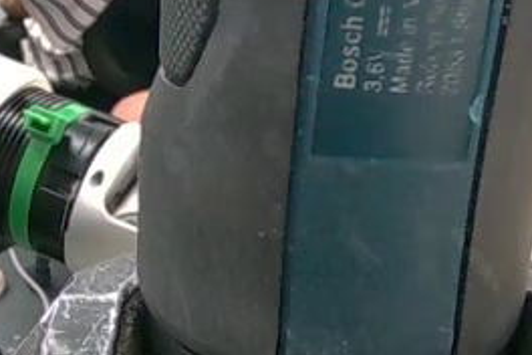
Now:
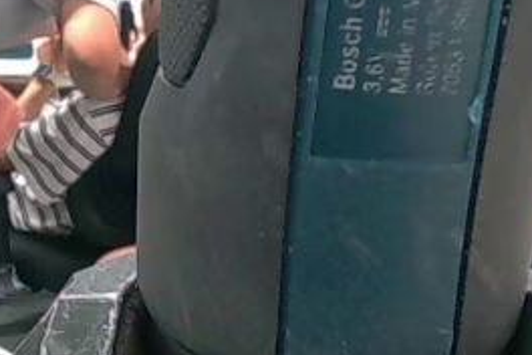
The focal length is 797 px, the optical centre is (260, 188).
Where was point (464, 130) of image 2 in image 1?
on the gripper
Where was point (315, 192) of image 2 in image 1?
moved
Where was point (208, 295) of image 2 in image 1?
on the gripper
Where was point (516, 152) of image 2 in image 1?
on the gripper
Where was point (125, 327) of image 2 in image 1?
on the gripper
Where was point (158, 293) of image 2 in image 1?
on the gripper
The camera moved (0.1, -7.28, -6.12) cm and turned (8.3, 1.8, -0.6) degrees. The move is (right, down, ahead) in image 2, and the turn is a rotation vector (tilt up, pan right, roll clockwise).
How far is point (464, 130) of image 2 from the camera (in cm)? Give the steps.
Match in image 1: it moves with the camera, so can't triangulate
Depth ≈ 6.3 cm
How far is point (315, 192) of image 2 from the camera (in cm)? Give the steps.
Match in image 1: it moved, so can't triangulate
Depth ≈ 6.3 cm
